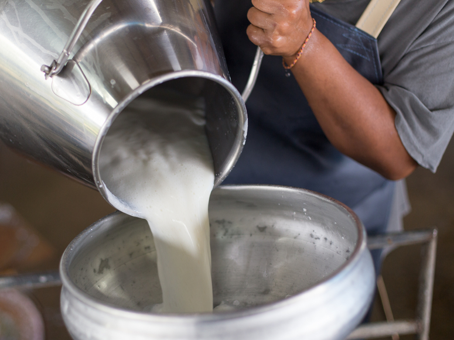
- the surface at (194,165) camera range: 80 centimetres.
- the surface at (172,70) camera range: 64 centimetres.
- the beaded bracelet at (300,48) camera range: 79 centimetres.
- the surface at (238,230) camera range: 80 centimetres.
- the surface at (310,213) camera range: 73 centimetres.
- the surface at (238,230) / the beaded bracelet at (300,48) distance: 21 centimetres.
